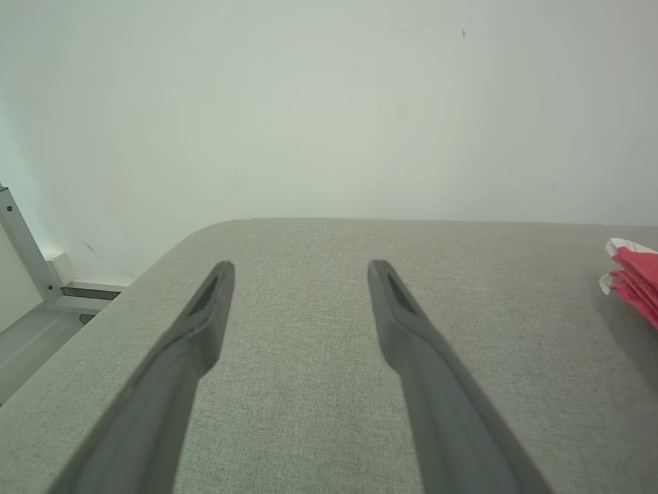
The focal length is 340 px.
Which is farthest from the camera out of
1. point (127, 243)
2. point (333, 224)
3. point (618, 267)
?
point (127, 243)

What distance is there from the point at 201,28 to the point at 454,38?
424 mm

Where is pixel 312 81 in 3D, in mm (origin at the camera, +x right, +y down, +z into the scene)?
(-31, -288, 590)

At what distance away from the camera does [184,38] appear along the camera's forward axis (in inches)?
23.13

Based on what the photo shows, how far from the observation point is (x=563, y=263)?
1.175ft

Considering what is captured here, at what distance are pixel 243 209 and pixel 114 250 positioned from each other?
405mm

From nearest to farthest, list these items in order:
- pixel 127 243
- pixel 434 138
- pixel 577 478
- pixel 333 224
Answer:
1. pixel 577 478
2. pixel 333 224
3. pixel 434 138
4. pixel 127 243

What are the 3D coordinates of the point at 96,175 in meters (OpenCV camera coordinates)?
(-0.550, -0.171, 0.736)

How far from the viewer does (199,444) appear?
203mm

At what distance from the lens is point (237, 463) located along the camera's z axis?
19.4cm

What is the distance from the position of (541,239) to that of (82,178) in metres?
0.92

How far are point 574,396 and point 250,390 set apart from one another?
0.22m

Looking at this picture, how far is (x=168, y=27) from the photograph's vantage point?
58.2 cm

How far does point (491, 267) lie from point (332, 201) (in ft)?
1.23

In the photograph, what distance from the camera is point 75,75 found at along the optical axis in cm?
64.6

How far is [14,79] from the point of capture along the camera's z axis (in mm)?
668

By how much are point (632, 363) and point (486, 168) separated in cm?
43.5

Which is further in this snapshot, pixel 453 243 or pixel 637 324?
pixel 453 243

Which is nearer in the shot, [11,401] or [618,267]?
[11,401]

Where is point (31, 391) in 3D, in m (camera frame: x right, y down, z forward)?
(-0.256, 0.124, 0.250)

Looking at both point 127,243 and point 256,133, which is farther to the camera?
point 127,243

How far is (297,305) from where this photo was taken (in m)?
0.32

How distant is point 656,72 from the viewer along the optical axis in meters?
0.52
